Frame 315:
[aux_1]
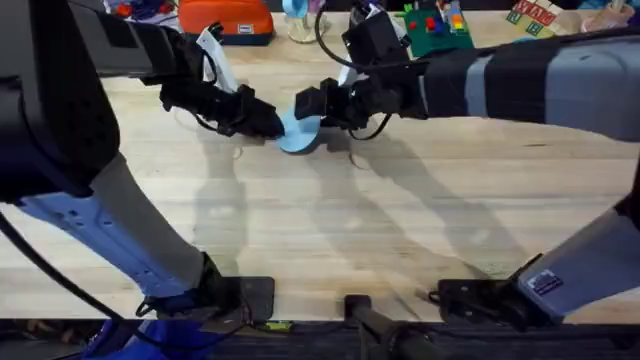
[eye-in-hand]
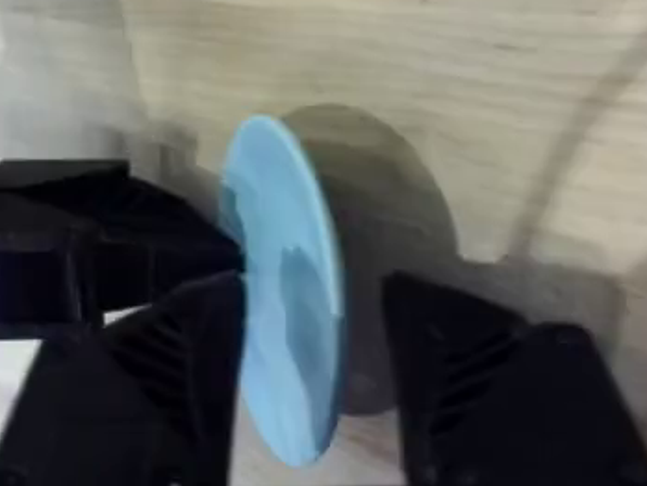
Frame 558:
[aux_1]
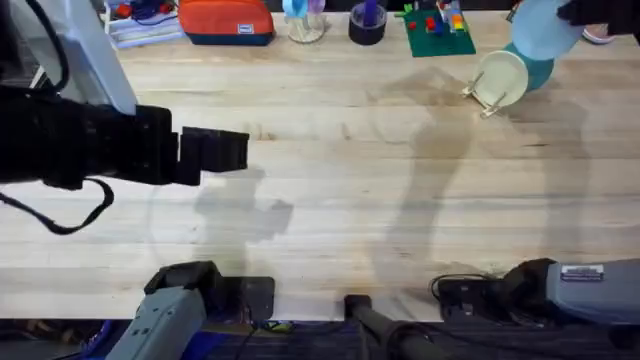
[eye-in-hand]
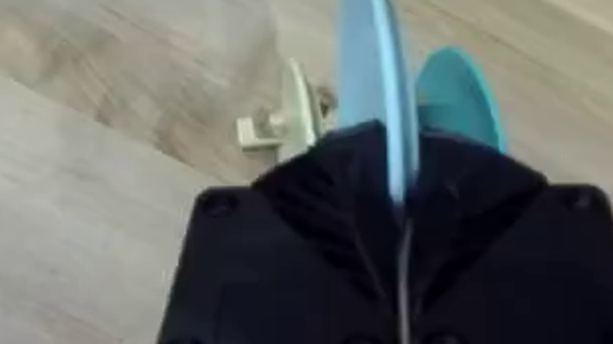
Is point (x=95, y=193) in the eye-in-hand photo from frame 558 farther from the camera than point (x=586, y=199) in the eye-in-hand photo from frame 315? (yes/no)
Yes
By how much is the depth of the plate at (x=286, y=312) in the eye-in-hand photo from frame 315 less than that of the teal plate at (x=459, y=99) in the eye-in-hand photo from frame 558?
10.9 cm
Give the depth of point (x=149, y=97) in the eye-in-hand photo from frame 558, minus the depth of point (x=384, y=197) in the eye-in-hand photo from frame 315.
18.5 cm
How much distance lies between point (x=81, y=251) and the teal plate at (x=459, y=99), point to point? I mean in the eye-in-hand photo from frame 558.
About 21.1 cm
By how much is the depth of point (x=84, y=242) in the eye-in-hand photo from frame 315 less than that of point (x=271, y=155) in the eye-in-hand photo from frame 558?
19.8 cm
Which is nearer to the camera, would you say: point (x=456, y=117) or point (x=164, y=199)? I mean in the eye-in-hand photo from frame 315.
Point (x=456, y=117)
